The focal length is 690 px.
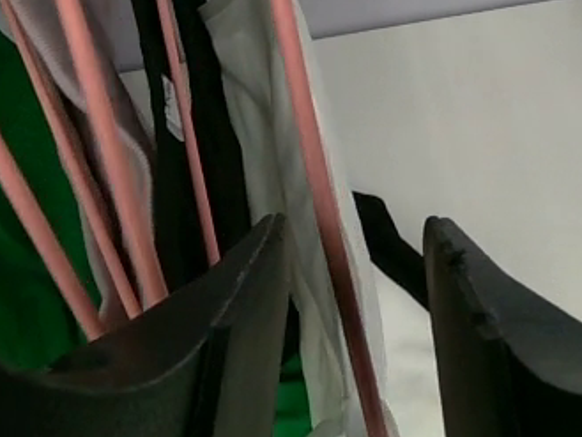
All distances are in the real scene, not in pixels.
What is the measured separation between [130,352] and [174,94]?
0.173 m

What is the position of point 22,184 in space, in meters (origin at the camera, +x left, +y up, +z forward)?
(0.059, 0.008, 0.159)

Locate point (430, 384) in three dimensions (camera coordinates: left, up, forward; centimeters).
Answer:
(-9.0, -10.6, 44.5)

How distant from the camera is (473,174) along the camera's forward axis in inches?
21.05

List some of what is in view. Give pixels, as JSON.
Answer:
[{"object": "pink hanger", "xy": [303, 115]}]

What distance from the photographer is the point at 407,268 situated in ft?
1.589

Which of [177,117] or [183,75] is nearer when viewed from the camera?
[177,117]

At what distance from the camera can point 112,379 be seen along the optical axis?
73 mm

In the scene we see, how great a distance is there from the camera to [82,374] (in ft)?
0.245

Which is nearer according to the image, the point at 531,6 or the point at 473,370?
the point at 473,370

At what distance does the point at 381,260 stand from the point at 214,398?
1.371 feet

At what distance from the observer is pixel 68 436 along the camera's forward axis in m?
0.049

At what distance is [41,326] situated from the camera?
1.059 ft

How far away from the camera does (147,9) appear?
0.250 m

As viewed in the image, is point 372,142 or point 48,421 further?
point 372,142

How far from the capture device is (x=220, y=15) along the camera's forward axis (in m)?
0.362

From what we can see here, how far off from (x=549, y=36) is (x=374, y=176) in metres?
0.200

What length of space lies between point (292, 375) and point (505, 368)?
14.69 inches
